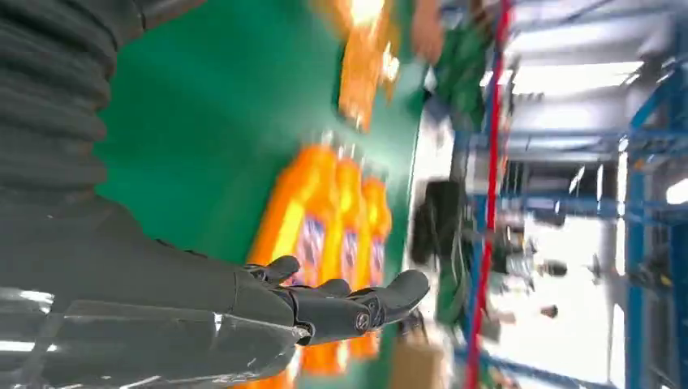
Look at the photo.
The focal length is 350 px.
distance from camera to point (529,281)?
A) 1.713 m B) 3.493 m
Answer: B) 3.493 m
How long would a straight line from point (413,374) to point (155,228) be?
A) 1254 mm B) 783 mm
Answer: B) 783 mm
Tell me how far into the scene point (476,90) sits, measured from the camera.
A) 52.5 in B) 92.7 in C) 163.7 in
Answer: B) 92.7 in
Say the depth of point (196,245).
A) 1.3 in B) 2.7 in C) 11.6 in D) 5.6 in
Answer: C) 11.6 in
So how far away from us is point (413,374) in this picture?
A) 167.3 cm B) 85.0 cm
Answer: B) 85.0 cm
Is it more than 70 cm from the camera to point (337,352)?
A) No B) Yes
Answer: A) No
